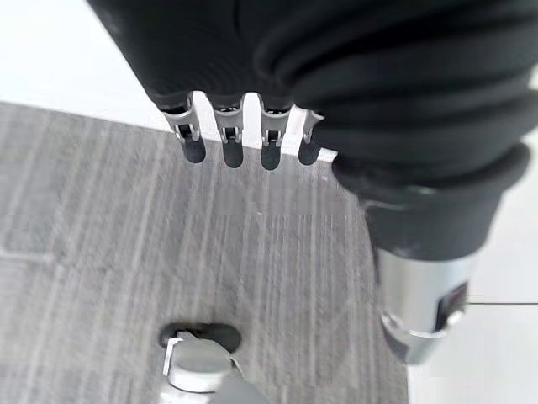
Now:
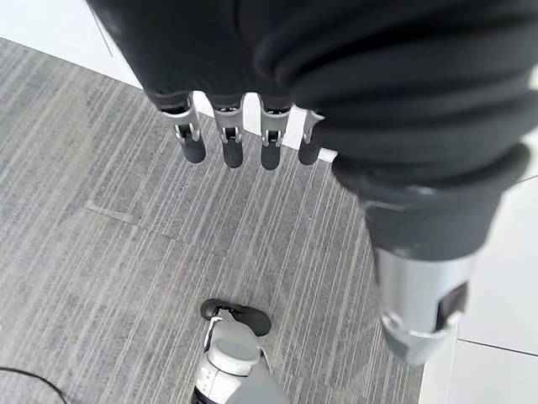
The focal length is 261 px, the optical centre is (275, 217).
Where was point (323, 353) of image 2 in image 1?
[302, 353]
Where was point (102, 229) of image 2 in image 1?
[21, 278]
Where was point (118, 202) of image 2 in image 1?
[34, 241]
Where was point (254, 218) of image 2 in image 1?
[199, 225]
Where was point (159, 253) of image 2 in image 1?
[95, 290]
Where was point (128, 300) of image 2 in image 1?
[69, 353]
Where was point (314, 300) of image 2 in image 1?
[282, 298]
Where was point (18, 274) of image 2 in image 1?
out of view
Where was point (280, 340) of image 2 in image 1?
[254, 351]
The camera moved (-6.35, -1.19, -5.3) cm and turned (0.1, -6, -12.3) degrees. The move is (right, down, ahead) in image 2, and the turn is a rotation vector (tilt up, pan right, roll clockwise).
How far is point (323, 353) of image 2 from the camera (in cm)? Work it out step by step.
Same point in image 1: (302, 353)
Lens distortion: small
Without the rotation = (302, 353) rotated by (-0.1, 6, 12.3) degrees = (300, 361)
Parallax in x = 300 - 323 = -23 px
Pixels from centre = 300 - 275 = 25 px
Depth = (focal length × move right - pixels from centre × move ahead) / parallax = (261 × (-6.35) - 25 × (-5.3)) / (-23) = (-1657.35 - (-132.5)) / (-23) = -1524.85 / (-23) = 66.3 cm
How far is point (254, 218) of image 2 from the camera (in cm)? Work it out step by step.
Same point in image 1: (199, 225)
Lens distortion: small
Without the rotation = (199, 225) rotated by (-0.1, 6, 12.3) degrees = (228, 212)
Parallax in x = 228 - 254 = -26 px
Pixels from centre = 228 - 275 = -47 px
Depth = (focal length × move right - pixels from centre × move ahead) / parallax = (261 × (-6.35) - (-47) × (-5.3)) / (-26) = (-1657.35 - 249.1) / (-26) = -1906.45 / (-26) = 73.3 cm
